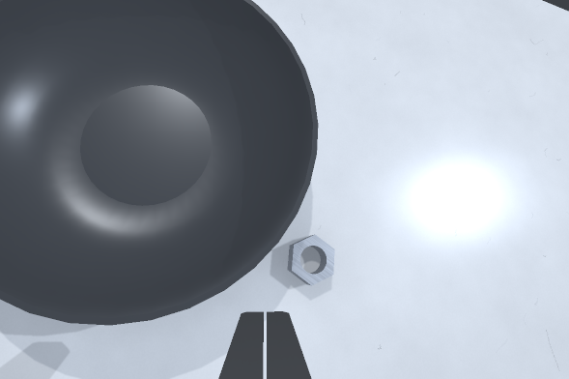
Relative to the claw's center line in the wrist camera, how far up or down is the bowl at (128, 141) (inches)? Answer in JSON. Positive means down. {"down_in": -0.3}
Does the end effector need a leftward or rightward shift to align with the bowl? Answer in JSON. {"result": "left"}
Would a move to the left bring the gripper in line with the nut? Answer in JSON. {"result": false}
